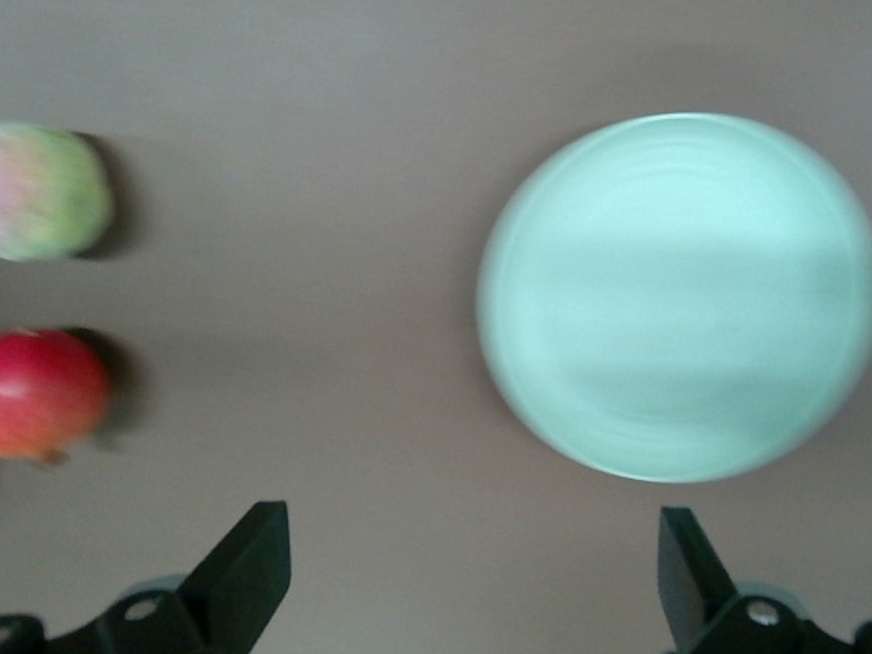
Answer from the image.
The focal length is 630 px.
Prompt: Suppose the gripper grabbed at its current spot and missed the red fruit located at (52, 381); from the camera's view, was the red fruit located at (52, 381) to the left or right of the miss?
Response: left

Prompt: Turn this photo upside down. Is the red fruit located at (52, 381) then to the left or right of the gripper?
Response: right

